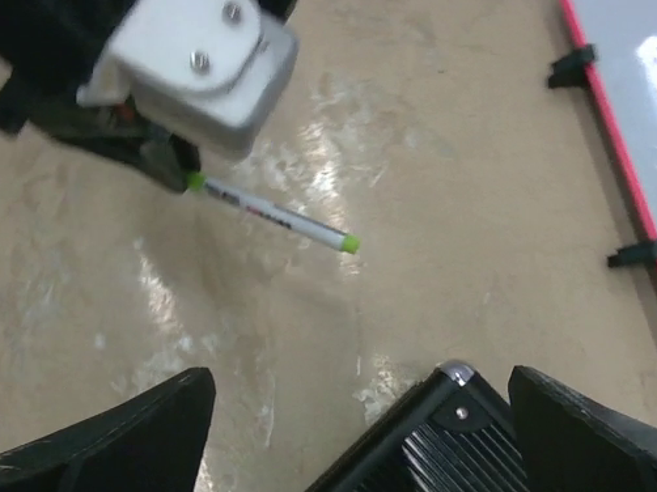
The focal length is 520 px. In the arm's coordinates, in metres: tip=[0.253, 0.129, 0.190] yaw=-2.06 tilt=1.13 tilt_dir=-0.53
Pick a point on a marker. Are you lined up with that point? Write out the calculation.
Marker: pixel (202, 183)
Where the gripper would land if lowered straight down: (338, 417)
Error right in the image ≈ -0.083 m
Error up in the image ≈ 0.131 m
Image right, in the arm's axes = (cos(yaw), sin(yaw)) = (cos(-2.06), sin(-2.06)) = (-0.470, -0.883)
Image up, in the arm's axes = (-sin(yaw), cos(yaw)) = (0.883, -0.470)
Move = error right × image right + error up × image up = -0.083 × (-0.470, -0.883) + 0.131 × (0.883, -0.470) = (0.155, 0.012) m
New position = tip + move = (0.253, 0.129) + (0.155, 0.012) = (0.408, 0.141) m
Length of the move = √(0.155² + 0.012²) = 0.155 m
Lined up (within 0.02 m)? 0.155 ≥ 0.02, so no
